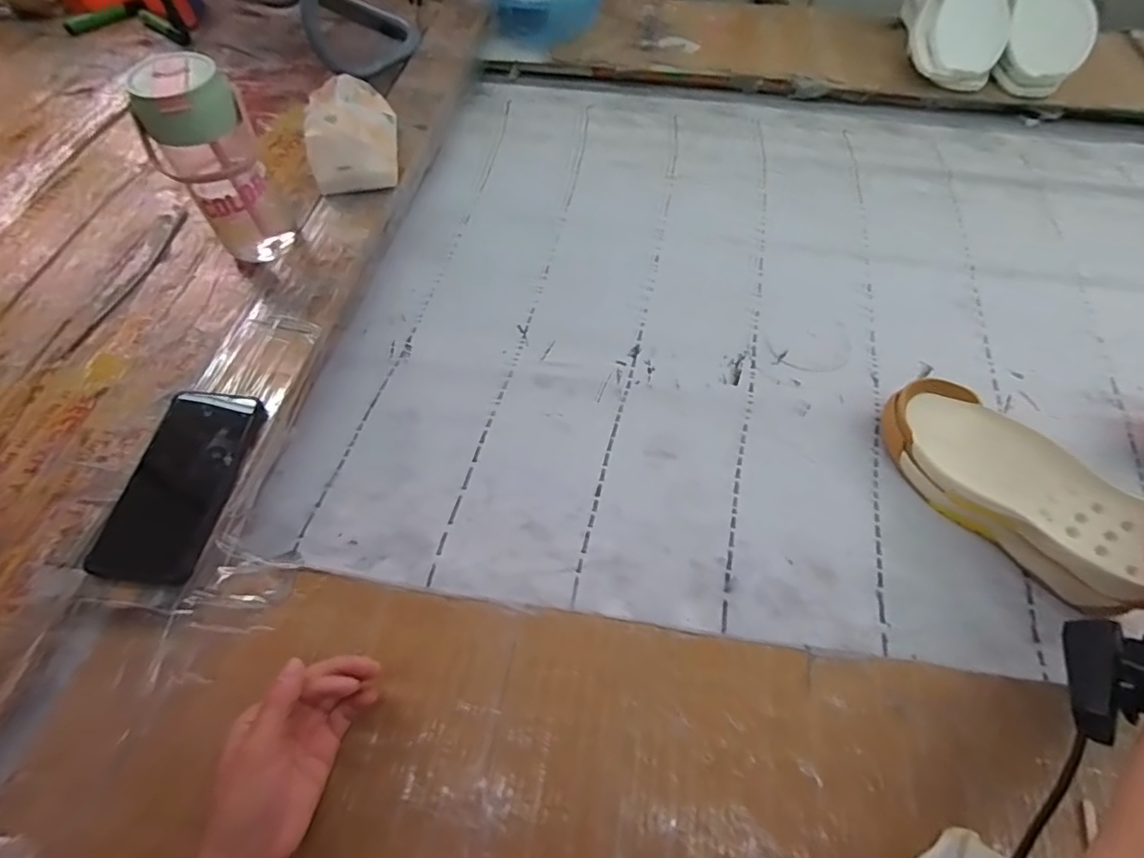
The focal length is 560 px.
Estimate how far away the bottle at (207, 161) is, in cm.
56.9
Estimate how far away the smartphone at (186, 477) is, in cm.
46.4
